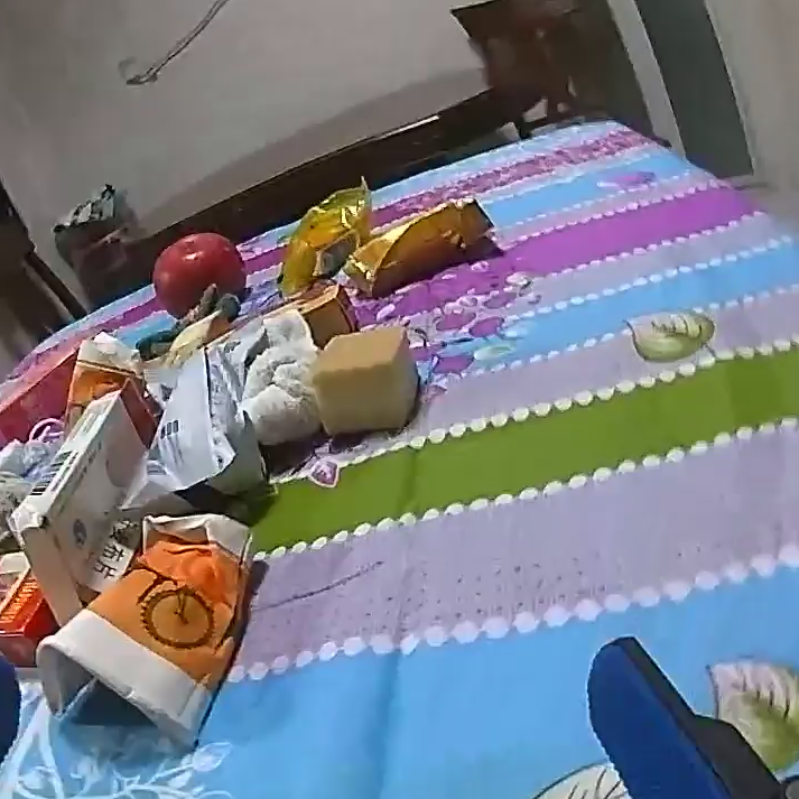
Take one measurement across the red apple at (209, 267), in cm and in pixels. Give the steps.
True size ~ 7.6 cm
Opposite edges: (154, 287), (240, 256)
Size in the image = sqrt((240 - 154)**2 + (287 - 256)**2) = 91 px
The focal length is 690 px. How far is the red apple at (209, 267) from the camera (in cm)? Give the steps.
Depth = focal length * true size / size in the image = 690 * 7.6 / 91 = 57.6 cm
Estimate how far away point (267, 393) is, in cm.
29.3
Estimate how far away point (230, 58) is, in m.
1.974
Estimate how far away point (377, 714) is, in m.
0.168
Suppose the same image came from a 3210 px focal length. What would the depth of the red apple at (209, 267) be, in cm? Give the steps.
Depth = focal length * true size / size in the image = 3210 * 7.6 / 91 = 268.1 cm
